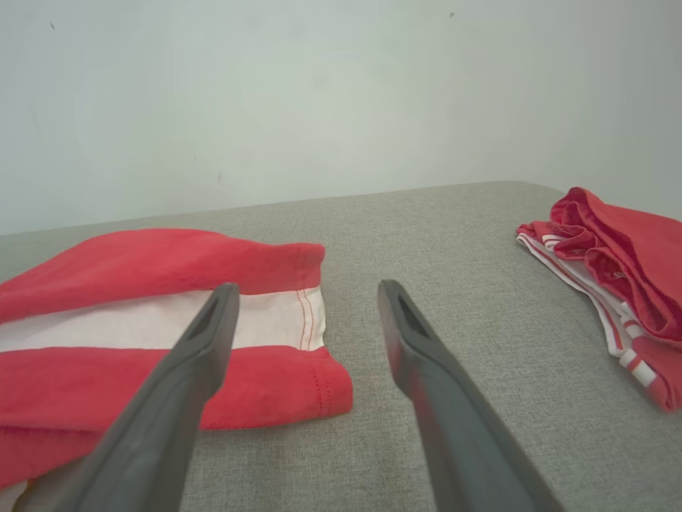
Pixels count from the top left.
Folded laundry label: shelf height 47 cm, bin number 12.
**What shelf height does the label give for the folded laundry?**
47 cm

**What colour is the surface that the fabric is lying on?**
Grey

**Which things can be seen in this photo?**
Two pieces of red and white fabric, a flat surface, a plain wall and two gripper fingers are in view.

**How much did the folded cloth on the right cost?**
The photo can't show what the cloth cost, so I can't tell.

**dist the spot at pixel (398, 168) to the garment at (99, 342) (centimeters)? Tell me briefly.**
Straight-line distance, the spot at pixel (398, 168) to the garment at (99, 342): 54.9 cm.

